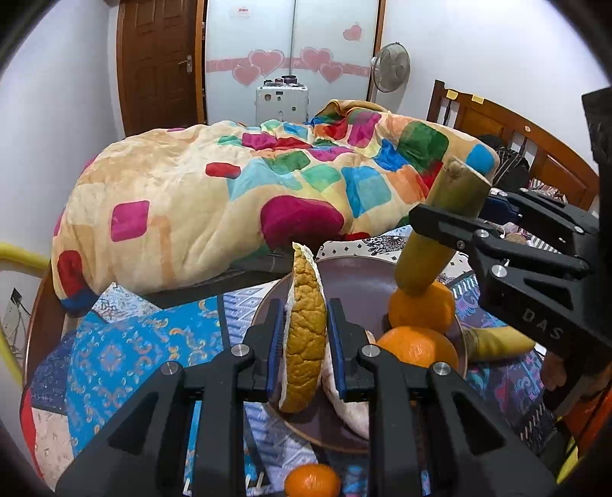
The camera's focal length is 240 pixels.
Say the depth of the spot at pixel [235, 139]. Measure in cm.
70.2 cm.

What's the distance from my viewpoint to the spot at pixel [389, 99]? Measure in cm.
160.7 cm.

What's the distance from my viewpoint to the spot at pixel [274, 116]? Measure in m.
1.413 m.

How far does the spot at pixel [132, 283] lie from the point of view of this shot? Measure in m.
0.336 m.

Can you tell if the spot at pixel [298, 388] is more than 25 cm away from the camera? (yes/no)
No.

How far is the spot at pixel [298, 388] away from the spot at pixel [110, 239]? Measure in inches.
17.7 in.

